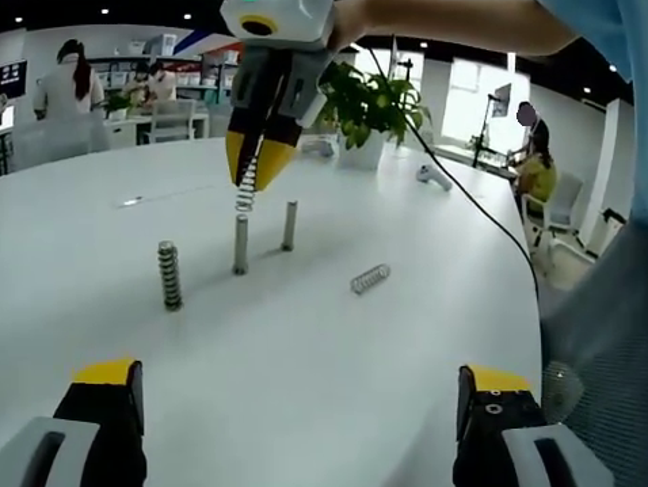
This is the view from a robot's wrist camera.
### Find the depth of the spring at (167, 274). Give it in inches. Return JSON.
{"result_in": 8}

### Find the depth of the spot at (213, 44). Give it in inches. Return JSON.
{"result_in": 187}

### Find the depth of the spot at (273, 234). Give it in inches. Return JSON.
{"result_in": 14}

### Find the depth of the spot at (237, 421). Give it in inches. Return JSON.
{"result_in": 5}

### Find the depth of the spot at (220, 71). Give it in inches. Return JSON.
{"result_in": 140}

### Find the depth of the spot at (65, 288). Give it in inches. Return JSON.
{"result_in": 7}

